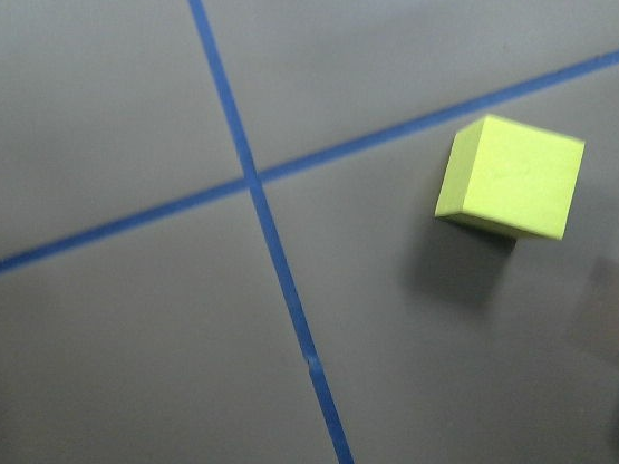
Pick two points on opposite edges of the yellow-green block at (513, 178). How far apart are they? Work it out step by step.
Physical size ≈ 7.2 cm
Opposite edges: (448, 161), (572, 194)
Size in pixels = sqrt((572 - 448)^2 + (194 - 161)^2) = 128 px
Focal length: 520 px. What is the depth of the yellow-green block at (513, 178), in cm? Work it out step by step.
Depth = focal length * physical size / size in pixels = 520 * 7.2 / 128 = 29.2 cm
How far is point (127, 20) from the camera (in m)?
0.344
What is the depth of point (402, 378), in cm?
32.5
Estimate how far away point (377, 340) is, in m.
0.327
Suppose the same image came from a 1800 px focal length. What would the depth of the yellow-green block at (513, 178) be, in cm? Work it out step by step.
Depth = focal length * physical size / size in pixels = 1800 * 7.2 / 128 = 101.2 cm
